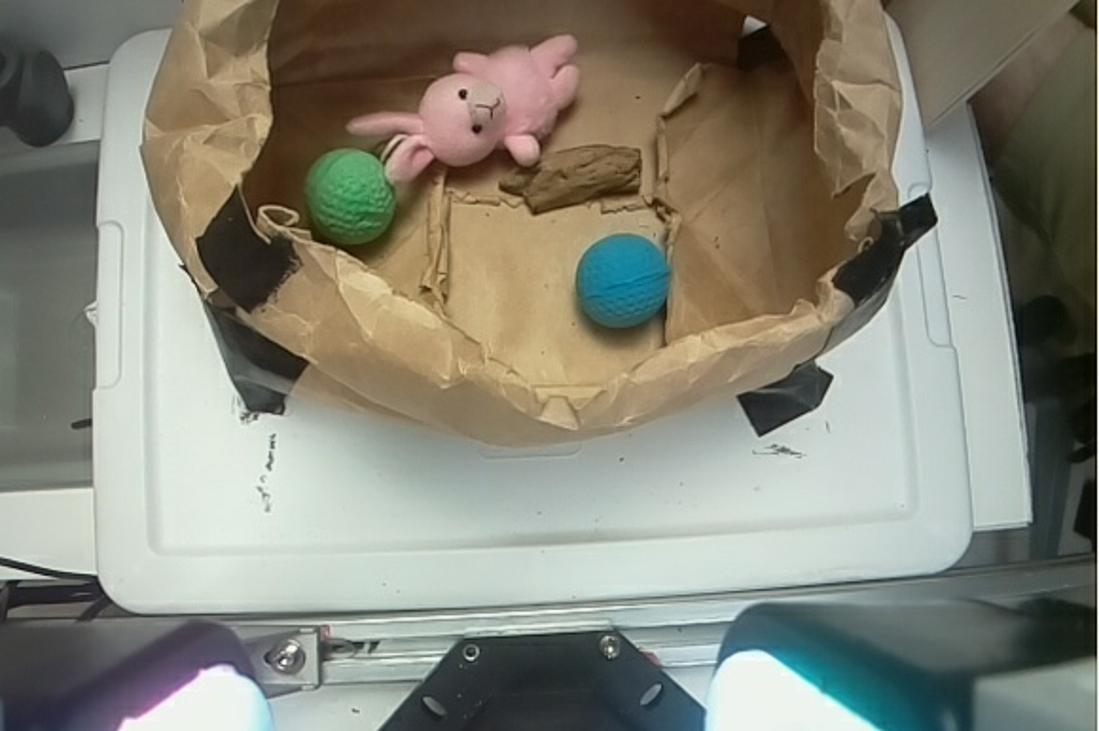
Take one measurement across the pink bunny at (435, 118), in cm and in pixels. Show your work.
Real size: about 10.3 cm
Opposite edges: (354, 133), (574, 95)
Size in the image = sqrt((574 - 354)^2 + (133 - 95)^2) = 223 px
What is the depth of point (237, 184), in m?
0.178
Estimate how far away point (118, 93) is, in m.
0.309
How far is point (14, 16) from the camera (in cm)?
28.9
